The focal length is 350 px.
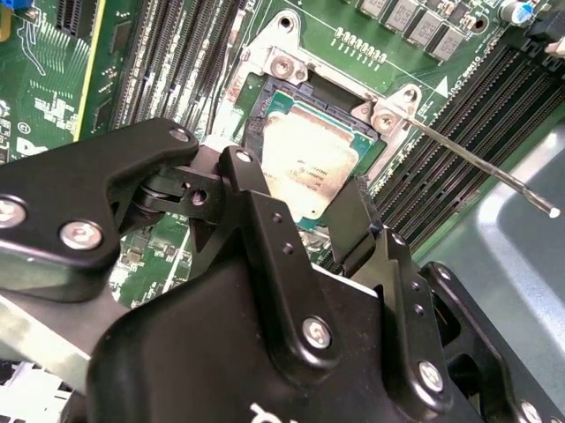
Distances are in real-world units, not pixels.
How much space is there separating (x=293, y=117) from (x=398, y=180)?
0.058 metres

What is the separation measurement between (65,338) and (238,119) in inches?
4.22

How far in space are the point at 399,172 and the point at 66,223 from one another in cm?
13.4

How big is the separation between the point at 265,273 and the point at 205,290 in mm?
13

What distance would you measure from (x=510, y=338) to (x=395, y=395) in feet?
0.292

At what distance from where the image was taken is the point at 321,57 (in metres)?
0.131

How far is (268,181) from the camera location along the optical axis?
6.00 inches

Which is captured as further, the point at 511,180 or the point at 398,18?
the point at 398,18

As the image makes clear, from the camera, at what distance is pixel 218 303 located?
68mm

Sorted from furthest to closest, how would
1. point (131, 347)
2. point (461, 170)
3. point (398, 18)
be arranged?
point (461, 170)
point (398, 18)
point (131, 347)

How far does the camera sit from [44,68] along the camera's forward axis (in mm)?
135

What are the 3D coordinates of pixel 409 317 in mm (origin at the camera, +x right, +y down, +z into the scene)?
(31, 26, 85)

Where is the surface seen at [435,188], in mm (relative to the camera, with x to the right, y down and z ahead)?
(72, -10, 163)

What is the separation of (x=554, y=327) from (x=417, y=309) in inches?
2.64

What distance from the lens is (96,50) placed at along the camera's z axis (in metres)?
0.102

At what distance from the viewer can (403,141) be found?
14.9 cm

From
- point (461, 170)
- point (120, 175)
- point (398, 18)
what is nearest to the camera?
point (120, 175)

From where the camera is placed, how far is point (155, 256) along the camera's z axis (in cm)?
19.2

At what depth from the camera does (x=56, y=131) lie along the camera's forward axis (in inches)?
5.91

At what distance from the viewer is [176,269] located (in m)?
0.198

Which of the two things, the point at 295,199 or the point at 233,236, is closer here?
the point at 233,236

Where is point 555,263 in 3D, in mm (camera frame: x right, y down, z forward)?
(104, 20, 130)

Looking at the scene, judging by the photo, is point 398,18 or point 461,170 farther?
point 461,170
